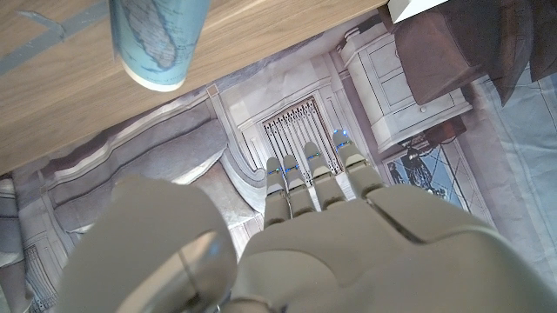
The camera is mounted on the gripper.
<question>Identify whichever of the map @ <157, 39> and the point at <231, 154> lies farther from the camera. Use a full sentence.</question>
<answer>Looking at the map @ <157, 39> and the point at <231, 154>, the one further back is the point at <231, 154>.</answer>
